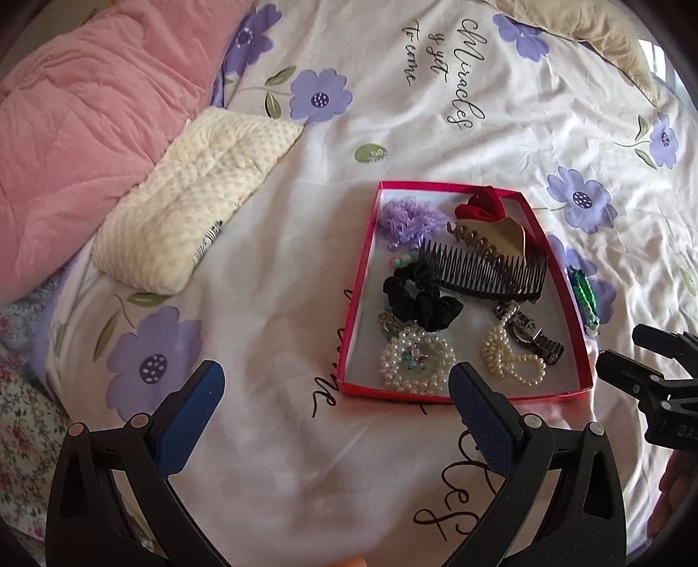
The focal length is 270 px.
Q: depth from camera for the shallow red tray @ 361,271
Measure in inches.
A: 10.0
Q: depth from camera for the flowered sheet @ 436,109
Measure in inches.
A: 16.3
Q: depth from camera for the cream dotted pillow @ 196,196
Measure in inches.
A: 13.2
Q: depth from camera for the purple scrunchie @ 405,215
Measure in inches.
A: 11.4
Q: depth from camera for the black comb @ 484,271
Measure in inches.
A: 9.1
